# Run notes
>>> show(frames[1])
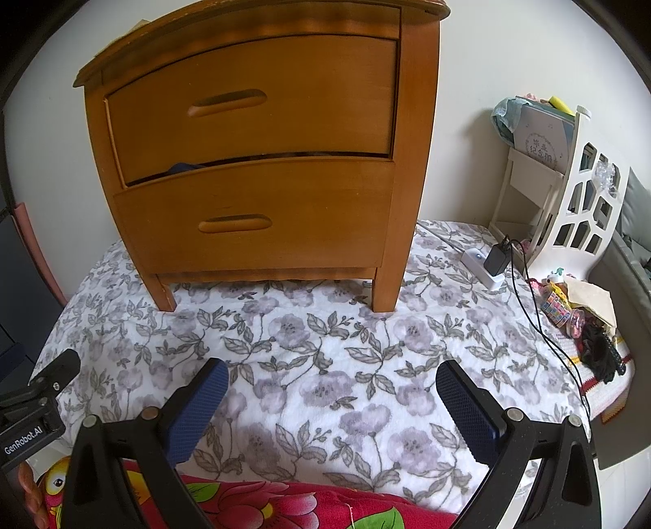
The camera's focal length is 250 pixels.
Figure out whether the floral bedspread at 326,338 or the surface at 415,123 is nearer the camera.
The surface at 415,123 is closest.

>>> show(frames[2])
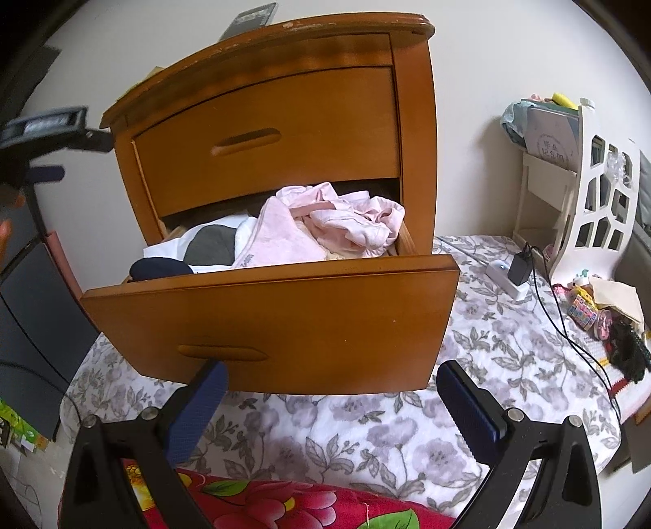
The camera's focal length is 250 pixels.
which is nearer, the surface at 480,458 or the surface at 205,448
The nearer one is the surface at 480,458.

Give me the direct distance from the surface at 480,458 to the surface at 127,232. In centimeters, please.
Roughly 121.3 cm.

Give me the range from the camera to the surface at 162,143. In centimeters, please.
Its depth is about 25.9 cm.

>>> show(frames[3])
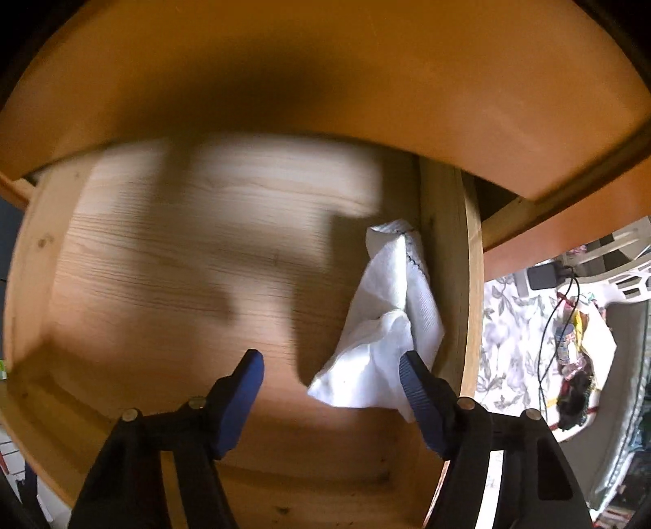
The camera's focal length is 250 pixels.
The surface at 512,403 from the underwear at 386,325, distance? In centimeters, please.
approx 42.8 cm

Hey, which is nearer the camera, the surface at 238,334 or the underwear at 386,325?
Pretty sure it's the underwear at 386,325.

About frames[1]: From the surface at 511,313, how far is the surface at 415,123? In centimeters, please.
approx 43.0 cm

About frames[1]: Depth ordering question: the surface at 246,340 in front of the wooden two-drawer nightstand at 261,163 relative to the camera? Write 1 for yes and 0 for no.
0

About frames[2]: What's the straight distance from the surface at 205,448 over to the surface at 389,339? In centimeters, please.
Around 34.2 cm.

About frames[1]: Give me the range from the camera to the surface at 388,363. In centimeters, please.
Roughly 36.7 cm.

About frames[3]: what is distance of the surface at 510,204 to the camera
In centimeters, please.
It's 10.0 cm away.

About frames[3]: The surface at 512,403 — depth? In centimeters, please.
Roughly 33.4 cm.

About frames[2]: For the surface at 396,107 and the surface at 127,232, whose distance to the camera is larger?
I think the surface at 127,232.

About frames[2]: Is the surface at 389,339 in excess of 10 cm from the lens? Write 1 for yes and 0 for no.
1

